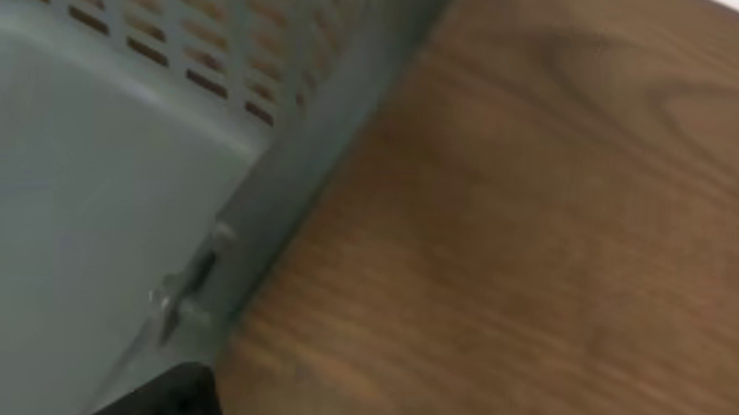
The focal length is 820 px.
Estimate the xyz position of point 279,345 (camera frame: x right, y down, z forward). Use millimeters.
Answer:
(-45, 73, 470)

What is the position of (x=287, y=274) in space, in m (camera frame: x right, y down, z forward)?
(-0.043, 0.036, 0.483)

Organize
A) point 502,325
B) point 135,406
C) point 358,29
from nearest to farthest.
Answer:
point 135,406, point 358,29, point 502,325

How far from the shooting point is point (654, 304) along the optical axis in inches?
19.31

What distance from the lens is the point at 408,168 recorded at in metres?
0.509

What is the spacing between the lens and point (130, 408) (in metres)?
0.088

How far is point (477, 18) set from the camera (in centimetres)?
54.7

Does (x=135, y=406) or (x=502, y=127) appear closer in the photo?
(x=135, y=406)

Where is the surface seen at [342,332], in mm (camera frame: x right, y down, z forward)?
(-12, 68, 474)

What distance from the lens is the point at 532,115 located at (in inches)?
20.73

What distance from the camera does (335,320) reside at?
476mm

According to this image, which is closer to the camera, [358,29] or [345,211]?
[358,29]

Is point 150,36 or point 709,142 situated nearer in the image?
point 150,36

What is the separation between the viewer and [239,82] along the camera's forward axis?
0.487 metres

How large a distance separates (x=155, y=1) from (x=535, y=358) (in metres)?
0.283

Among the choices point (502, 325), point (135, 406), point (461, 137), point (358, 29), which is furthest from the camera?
point (461, 137)

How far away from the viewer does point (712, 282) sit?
0.497m

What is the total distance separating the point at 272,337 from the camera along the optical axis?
0.471 metres

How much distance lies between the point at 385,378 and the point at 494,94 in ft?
0.623

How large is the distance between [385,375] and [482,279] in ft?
0.252

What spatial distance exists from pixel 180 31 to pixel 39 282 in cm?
15.0

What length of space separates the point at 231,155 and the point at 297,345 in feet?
0.390

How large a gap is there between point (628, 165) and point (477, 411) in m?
0.184
